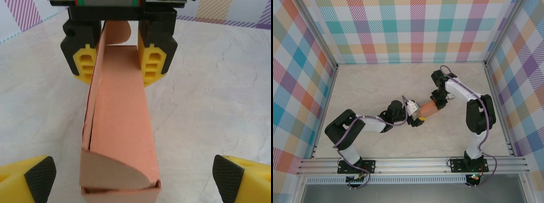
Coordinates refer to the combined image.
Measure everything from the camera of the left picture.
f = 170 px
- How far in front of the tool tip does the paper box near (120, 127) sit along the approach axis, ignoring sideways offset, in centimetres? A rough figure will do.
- 1 centimetre more.
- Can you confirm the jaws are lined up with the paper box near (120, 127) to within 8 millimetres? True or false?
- False
